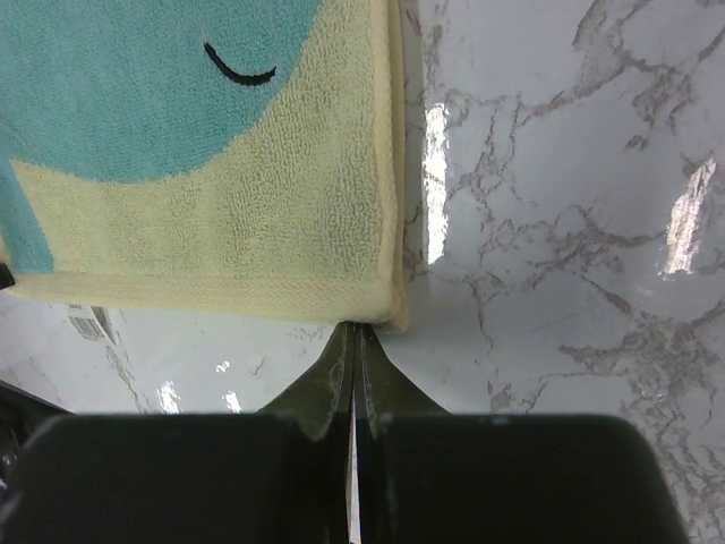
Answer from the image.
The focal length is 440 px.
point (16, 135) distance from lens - 20.7 cm
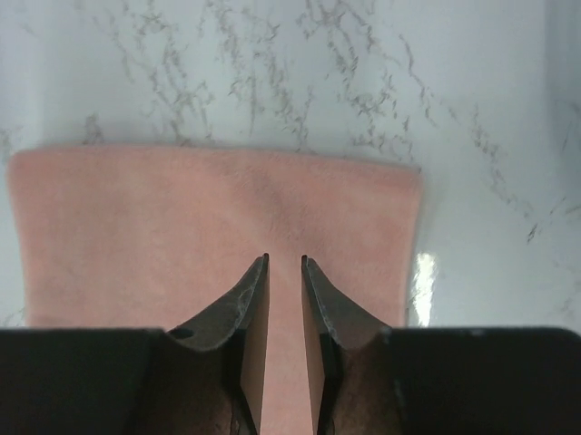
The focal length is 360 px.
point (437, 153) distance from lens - 24.9 cm
